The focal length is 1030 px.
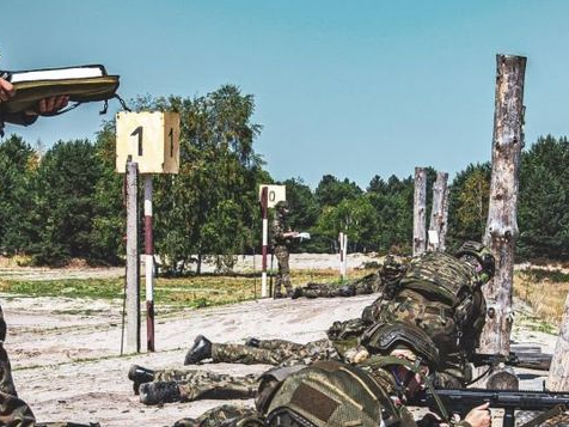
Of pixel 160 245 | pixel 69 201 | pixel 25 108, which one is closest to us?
pixel 25 108

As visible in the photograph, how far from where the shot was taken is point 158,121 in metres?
14.8

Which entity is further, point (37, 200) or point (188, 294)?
point (37, 200)

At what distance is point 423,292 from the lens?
365 inches

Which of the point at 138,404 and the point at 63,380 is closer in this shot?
the point at 138,404

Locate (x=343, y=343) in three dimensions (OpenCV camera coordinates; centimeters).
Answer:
(54, 120, 942)

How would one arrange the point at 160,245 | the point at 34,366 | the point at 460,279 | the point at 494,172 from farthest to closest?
the point at 160,245 > the point at 34,366 > the point at 494,172 > the point at 460,279

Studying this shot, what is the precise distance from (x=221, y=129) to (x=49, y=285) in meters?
13.3

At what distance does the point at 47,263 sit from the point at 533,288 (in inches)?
1519

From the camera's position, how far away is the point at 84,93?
230 inches

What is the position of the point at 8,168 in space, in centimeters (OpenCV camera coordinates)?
(-2093, -343, 7909)

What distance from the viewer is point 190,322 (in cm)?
2027

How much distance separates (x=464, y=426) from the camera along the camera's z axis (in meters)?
7.08

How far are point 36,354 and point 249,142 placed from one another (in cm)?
3488

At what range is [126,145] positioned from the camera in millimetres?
14738

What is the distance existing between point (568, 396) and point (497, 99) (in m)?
4.97

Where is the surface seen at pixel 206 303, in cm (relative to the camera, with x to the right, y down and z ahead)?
(-207, 239, 2735)

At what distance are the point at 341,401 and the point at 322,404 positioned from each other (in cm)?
7

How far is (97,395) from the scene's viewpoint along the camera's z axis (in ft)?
34.8

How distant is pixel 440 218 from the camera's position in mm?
19744

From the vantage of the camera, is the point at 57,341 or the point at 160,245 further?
the point at 160,245

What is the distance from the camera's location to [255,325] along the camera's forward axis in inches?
751

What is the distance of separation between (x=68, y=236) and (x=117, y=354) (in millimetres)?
53238
